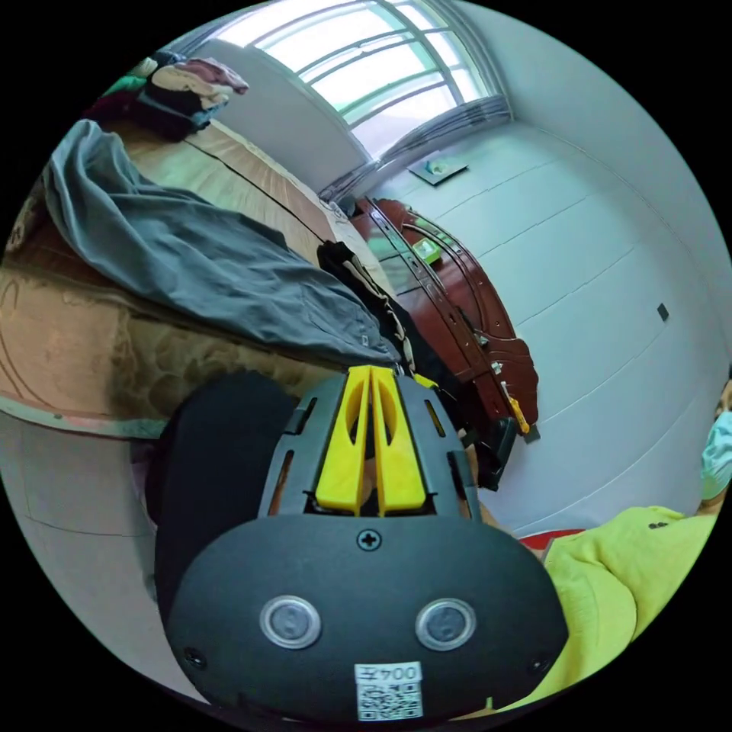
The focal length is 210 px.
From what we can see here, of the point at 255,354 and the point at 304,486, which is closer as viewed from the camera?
the point at 304,486

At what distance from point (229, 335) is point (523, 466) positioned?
1654 mm

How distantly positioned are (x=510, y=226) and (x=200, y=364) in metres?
2.141

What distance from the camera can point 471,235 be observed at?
58.85 inches

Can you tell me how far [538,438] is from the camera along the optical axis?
3.658 ft

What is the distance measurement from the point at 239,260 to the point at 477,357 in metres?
1.200

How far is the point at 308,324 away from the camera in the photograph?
16.63 inches

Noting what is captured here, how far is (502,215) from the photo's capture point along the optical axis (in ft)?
4.412

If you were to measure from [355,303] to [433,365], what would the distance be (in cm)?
62.6

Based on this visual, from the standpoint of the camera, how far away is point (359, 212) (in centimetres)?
192.3

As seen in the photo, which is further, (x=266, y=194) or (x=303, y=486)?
(x=266, y=194)

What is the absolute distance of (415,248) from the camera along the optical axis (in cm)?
158.9

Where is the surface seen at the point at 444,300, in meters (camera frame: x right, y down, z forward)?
(0.487, -0.470, 1.309)

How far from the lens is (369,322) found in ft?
2.086

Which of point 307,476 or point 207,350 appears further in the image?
point 207,350

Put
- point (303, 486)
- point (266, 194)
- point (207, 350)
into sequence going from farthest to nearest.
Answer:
point (266, 194)
point (207, 350)
point (303, 486)

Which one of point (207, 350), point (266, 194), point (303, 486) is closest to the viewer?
point (303, 486)

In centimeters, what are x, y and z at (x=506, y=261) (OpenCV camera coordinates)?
(106.2, -85.8, 133.3)

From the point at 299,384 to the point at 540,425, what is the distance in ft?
4.877

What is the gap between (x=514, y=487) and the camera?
3.733 ft

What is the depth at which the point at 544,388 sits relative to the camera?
114.3 centimetres

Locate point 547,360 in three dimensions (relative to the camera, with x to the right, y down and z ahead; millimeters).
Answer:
(1198, -84, 1147)

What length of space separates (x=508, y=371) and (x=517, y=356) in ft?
0.405
